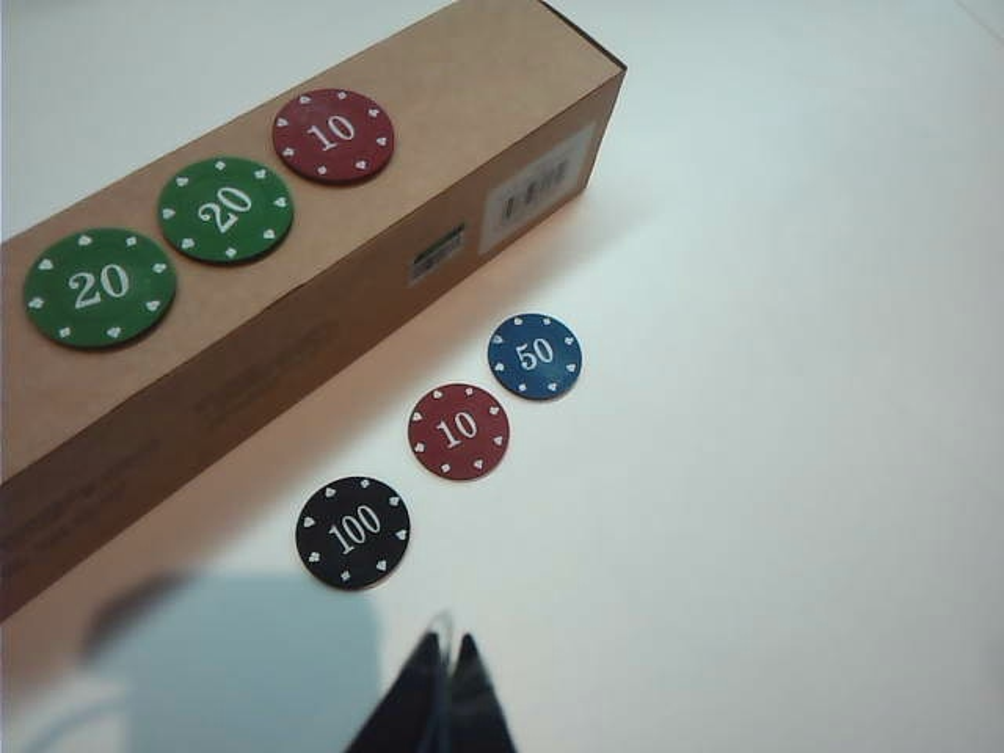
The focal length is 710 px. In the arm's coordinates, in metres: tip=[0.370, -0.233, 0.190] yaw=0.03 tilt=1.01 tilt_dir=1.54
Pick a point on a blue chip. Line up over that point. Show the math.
Blue chip: at (535, 353)
Going straight down, the gripper lands at: (435, 727)
Gap right in the picture ≈ 0.030 m
Gap up in the picture ≈ 0.136 m
Picture right, in the arm's axes = (cos(yaw), sin(yaw)) = (cos(0.03), sin(0.03)) = (1.000, 0.030)
Picture up, in the arm's axes = (-sin(yaw), cos(yaw)) = (-0.030, 1.000)
Move = gap right × picture right + gap up × picture up = 0.030 × (1.000, 0.030) + 0.136 × (-0.030, 1.000) = (0.026, 0.137) m
Goal = tip + move = (0.370, -0.233) + (0.026, 0.137) = (0.396, -0.096) m
Length of the move = √(0.026² + 0.137²) = 0.139 m
Lined up before moving (within 0.02 m)? 0.139 ≥ 0.02, so no
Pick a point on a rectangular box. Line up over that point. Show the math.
Rectangular box: at (496, 93)
Going straight down, the gripper lands at: (435, 727)
Gap right in the picture ≈ 0.006 m
Gap up in the picture ≈ 0.200 m
Picture right, in the arm's axes = (cos(yaw), sin(yaw)) = (cos(0.03), sin(0.03)) = (1.000, 0.030)
Picture up, in the arm's axes = (-sin(yaw), cos(yaw)) = (-0.030, 1.000)
Move = gap right × picture right + gap up × picture up = 0.006 × (1.000, 0.030) + 0.200 × (-0.030, 1.000) = (0.000, 0.200) m
Goal = tip + move = (0.370, -0.233) + (0.000, 0.200) = (0.370, -0.033) m
Length of the move = √(0.000² + 0.200²) = 0.200 m
Lined up before moving (within 0.02 m)? 0.200 ≥ 0.02, so no
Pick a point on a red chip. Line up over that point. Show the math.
Red chip: at (333, 134)
Going straight down, the gripper lands at: (435, 727)
Gap right in the picture ≈ -0.047 m
Gap up in the picture ≈ 0.168 m
Picture right, in the arm's axes = (cos(yaw), sin(yaw)) = (cos(0.03), sin(0.03)) = (1.000, 0.030)
Picture up, in the arm's axes = (-sin(yaw), cos(yaw)) = (-0.030, 1.000)
Move = gap right × picture right + gap up × picture up = -0.047 × (1.000, 0.030) + 0.168 × (-0.030, 1.000) = (-0.052, 0.167) m
Goal = tip + move = (0.370, -0.233) + (-0.052, 0.167) = (0.318, -0.066) m
Length of the move = √((-0.052)² + 0.167²) = 0.175 m
Lined up before moving (within 0.02 m)? 0.175 ≥ 0.02, so no
